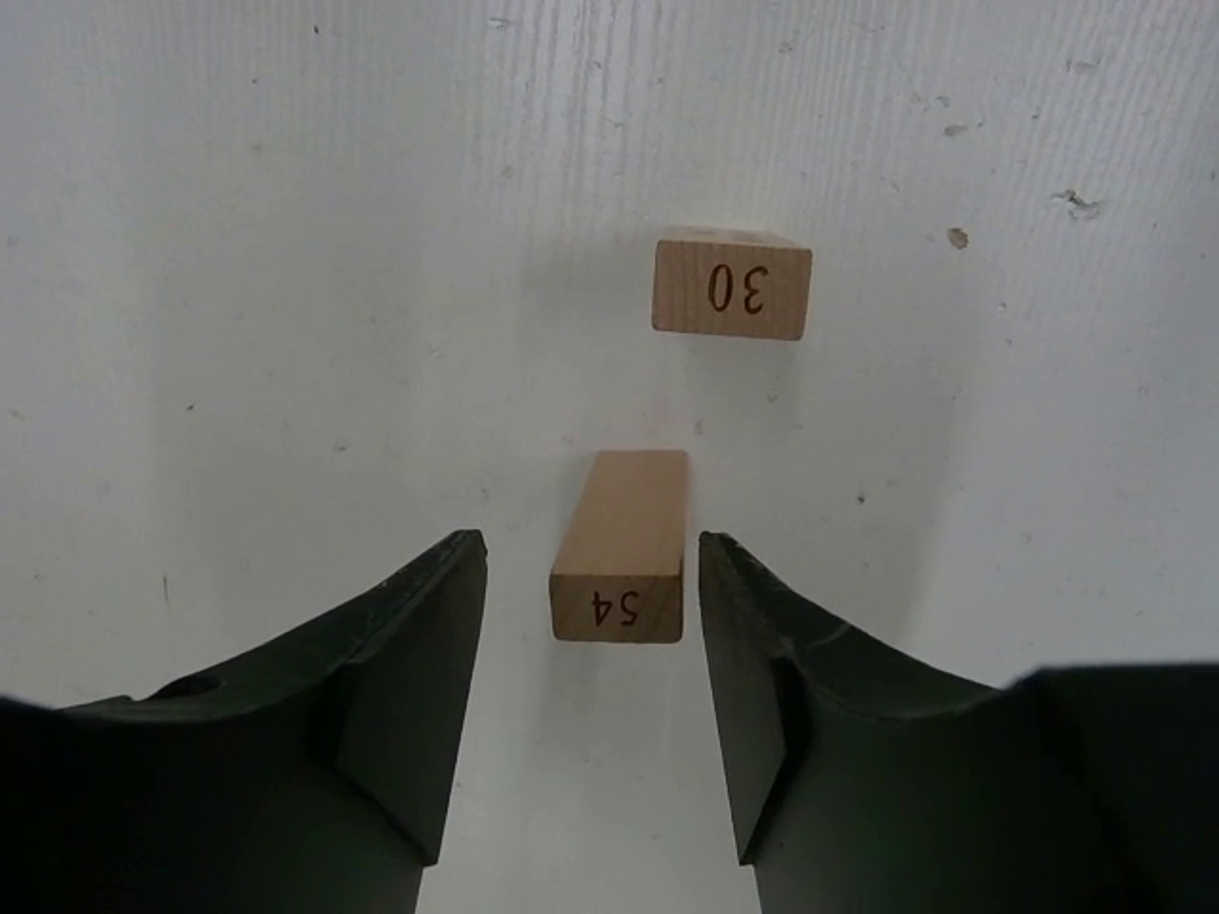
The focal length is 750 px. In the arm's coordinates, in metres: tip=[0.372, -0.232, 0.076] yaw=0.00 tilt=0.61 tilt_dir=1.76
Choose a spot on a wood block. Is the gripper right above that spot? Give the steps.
Wood block: at (616, 576)
Spot straight below the gripper: (585, 548)
Gap right in the picture: about 0.008 m
Gap up in the picture: about 0.001 m
Picture right, in the arm's axes = (cos(yaw), sin(yaw)) = (cos(0.00), sin(0.00)) = (1.000, 0.000)
Picture up, in the arm's axes = (-sin(yaw), cos(yaw)) = (0.000, 1.000)
Move = gap right * picture right + gap up * picture up = 0.008 * (1.000, 0.000) + 0.001 * (0.000, 1.000) = (0.008, 0.001) m
Goal = tip + move = (0.372, -0.232) + (0.008, 0.001) = (0.380, -0.231) m
Distance to move = sqrt(0.008^2 + 0.001^2) = 0.008 m
Lined up (within 0.02 m)? 0.008 < 0.02, so yes
